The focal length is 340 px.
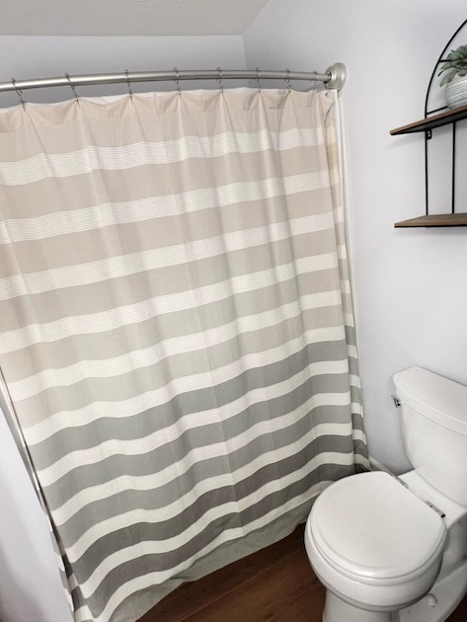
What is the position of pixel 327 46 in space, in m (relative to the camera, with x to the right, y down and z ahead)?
(0.36, -1.03, 1.33)

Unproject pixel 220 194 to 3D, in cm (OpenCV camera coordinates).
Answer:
(-5, -42, 122)

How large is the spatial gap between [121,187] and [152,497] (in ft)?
3.66

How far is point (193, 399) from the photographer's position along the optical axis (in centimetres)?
131

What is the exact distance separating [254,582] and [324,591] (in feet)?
0.93

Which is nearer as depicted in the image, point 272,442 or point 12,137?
point 12,137

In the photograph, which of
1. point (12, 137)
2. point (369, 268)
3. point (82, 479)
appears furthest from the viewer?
point (369, 268)

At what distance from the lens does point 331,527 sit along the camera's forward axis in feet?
3.64

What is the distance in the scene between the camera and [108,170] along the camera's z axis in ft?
3.44

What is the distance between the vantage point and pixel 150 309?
1176mm

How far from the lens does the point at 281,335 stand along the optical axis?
1421mm

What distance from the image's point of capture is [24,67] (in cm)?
149

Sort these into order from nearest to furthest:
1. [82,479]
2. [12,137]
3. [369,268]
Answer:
[12,137] → [82,479] → [369,268]

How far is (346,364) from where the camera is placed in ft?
5.08

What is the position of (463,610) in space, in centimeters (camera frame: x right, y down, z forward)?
(82, 107, 126)

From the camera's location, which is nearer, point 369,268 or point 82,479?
point 82,479

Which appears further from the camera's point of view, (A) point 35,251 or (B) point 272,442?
(B) point 272,442

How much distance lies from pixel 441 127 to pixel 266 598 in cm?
181

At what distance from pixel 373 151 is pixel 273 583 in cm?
177

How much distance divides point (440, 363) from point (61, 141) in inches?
57.9

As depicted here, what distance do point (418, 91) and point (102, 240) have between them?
1096 mm

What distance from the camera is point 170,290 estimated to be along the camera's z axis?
1.19 m

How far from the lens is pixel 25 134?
950 mm
